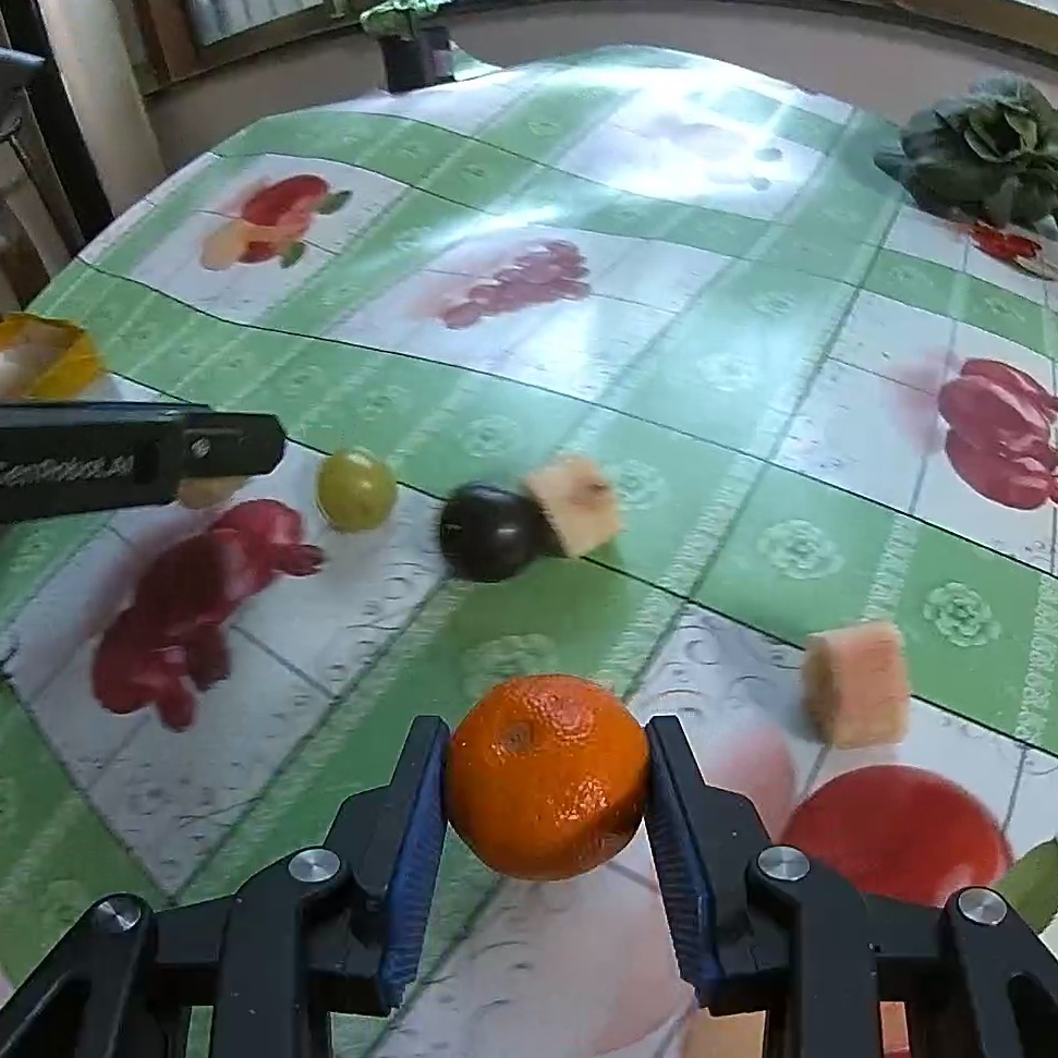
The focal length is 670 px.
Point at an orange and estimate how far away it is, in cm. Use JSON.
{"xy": [547, 774], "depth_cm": 9.8}
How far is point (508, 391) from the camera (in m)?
0.235
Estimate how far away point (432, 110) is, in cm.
38.3
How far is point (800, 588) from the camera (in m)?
0.168
